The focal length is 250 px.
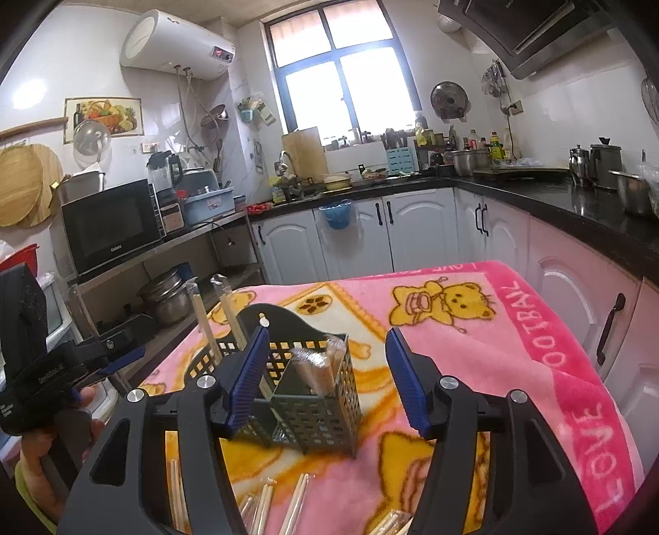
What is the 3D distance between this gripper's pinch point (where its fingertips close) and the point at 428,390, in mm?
66

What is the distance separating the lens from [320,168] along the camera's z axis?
1839 mm

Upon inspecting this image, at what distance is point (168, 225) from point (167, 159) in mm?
342

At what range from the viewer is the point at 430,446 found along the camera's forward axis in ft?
0.66

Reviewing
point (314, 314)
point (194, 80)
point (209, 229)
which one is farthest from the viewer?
point (194, 80)

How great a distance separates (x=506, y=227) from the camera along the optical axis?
63.4 cm

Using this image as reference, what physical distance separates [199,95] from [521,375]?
7.618 ft

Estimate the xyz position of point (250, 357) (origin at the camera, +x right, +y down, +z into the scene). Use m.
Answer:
(-0.030, 0.034, 0.092)

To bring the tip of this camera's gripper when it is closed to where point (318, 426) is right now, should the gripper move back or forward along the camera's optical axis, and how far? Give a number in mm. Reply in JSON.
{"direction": "forward", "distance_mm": 77}

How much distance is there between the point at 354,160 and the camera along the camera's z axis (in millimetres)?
1790

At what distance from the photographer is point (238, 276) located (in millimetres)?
1450

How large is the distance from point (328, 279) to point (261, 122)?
143.6 centimetres

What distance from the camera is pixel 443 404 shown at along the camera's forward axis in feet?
0.21

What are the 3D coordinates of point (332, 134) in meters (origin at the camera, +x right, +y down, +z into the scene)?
(0.041, -1.110, 1.854)

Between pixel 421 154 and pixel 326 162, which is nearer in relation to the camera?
pixel 421 154

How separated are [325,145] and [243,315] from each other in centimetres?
191.2

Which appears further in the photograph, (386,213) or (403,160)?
(403,160)

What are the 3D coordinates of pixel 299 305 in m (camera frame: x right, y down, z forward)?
(-0.066, 0.083, 0.593)

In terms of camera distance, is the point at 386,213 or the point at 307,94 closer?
the point at 386,213

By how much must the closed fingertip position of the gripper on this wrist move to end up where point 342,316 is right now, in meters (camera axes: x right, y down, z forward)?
(0.029, 0.056, 0.375)

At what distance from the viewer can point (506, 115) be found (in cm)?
108.1

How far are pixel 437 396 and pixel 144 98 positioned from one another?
1.92 metres

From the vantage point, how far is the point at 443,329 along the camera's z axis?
0.38 meters

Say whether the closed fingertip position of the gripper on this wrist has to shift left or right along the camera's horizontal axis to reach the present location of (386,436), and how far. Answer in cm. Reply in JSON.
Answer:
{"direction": "right", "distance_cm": 6.4}

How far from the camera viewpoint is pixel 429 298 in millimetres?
488

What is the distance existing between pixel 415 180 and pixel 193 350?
136.0 cm

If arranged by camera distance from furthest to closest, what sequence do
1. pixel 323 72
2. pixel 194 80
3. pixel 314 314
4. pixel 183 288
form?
pixel 323 72 → pixel 194 80 → pixel 183 288 → pixel 314 314
